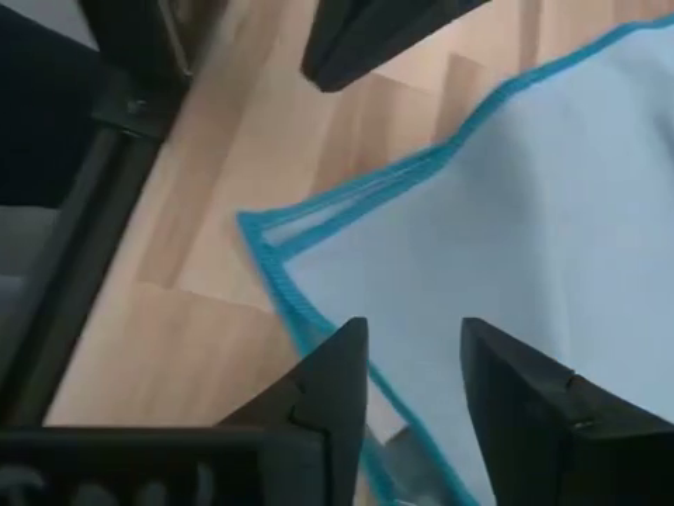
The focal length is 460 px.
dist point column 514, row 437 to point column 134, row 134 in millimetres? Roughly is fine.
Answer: 157 millimeters or so.
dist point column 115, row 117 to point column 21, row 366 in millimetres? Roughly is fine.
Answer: 86 millimeters or so.
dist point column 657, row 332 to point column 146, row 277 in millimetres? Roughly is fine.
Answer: 202 millimeters or so.
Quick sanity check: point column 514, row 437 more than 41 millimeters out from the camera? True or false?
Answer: True
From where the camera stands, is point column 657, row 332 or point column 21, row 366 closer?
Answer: It's point column 21, row 366.
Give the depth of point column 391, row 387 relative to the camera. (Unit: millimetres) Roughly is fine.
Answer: Looks like 157 millimeters.
